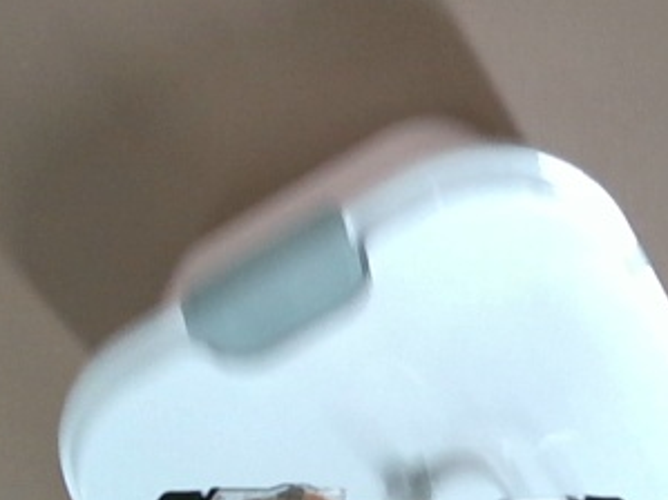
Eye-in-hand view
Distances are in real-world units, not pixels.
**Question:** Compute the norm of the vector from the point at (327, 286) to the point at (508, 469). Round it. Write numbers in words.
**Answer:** Four inches.

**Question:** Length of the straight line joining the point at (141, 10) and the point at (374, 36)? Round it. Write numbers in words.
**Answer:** Four inches.

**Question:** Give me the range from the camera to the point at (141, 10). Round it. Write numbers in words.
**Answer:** Seventeen inches.

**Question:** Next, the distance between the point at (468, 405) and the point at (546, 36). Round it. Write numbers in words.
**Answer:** Eight inches.

